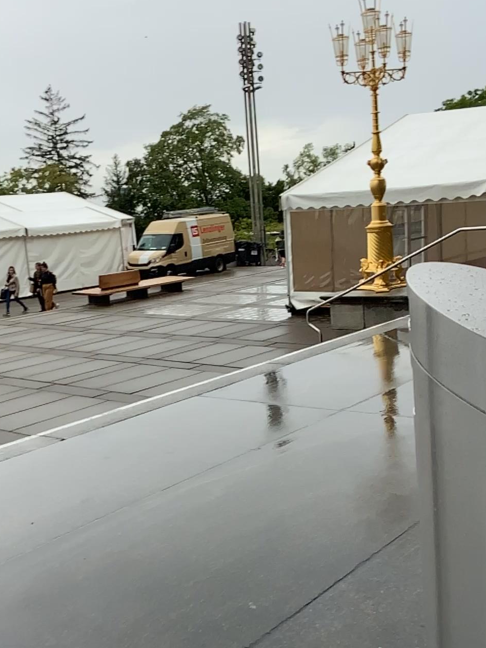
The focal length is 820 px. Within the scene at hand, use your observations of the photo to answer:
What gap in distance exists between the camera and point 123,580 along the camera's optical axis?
3238mm

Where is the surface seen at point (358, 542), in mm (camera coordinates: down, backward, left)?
(921, -3428, -488)

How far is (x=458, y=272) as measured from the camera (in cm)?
181

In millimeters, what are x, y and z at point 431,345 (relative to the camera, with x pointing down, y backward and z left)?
(42, -1550, -357)

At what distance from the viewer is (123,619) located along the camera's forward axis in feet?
9.61

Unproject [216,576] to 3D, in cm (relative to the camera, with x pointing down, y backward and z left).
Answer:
(100, -322, 11)

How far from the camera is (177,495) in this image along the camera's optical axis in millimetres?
4090

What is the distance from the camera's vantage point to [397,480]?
13.5 ft

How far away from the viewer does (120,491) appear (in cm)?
414

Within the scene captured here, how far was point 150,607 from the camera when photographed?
3.00 meters

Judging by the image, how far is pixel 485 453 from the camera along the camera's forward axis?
1.49 m

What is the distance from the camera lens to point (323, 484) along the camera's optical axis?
4.13 metres
